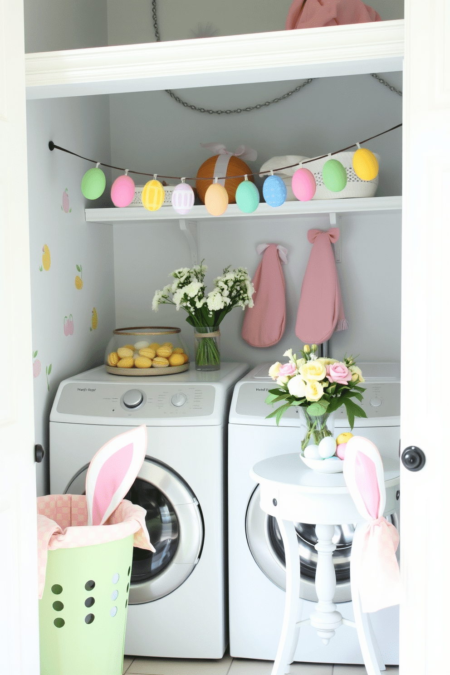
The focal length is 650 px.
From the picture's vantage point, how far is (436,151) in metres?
1.36

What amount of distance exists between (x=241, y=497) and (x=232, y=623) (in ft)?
1.53

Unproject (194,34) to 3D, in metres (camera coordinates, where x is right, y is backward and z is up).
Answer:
(-0.14, -2.97, 1.39)

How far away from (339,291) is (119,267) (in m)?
1.06

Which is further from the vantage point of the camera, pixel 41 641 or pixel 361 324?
pixel 361 324

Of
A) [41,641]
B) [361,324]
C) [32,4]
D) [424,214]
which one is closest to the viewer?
[424,214]

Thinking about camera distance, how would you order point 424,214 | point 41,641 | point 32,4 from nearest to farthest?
point 424,214
point 41,641
point 32,4

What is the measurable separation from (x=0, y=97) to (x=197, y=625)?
1.83 metres

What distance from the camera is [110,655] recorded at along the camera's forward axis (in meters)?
1.93

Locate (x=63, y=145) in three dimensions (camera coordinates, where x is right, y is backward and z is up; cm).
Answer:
(-64, -255, 76)

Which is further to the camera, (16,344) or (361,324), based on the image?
(361,324)

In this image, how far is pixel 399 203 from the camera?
7.88 ft

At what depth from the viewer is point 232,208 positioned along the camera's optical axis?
8.34 feet

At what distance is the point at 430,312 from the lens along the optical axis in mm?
1394

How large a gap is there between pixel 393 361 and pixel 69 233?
1.50 m

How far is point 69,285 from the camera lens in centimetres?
262

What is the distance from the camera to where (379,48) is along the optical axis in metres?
1.47

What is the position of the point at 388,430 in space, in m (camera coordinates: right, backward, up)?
(0.55, -2.20, -0.31)

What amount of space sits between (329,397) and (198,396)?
1.81ft

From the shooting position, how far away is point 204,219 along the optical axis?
2.96m

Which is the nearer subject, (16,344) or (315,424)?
(16,344)

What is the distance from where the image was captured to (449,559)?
1404mm

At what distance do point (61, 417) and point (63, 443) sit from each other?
0.32ft
